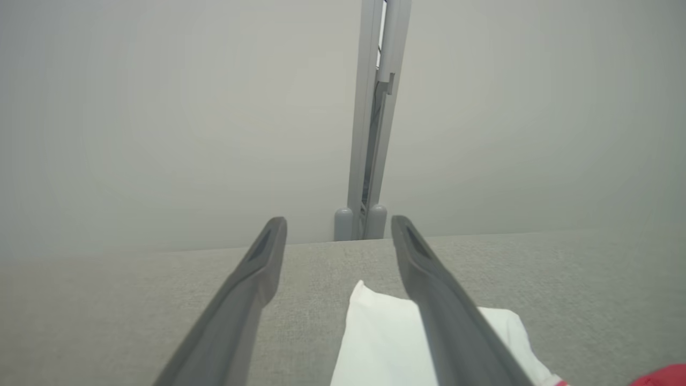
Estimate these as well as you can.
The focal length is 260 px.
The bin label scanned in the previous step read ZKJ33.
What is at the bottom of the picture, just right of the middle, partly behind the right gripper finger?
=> A piece of white fabric
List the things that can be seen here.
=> Two gripper fingers, white fabric, something red, a grey-beige surface, pale grey panels and an upright metal frame are in view.
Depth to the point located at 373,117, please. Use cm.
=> 48.6
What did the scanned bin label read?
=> ZKJ33
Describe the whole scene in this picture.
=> Two dark grey gripper fingers reach in from the bottom over a grey-beige surface, with a piece of white fabric partly behind them. Beyond the surface are pale grey panels with an upright metal frame between them. A bit of red shows in the lower right corner.
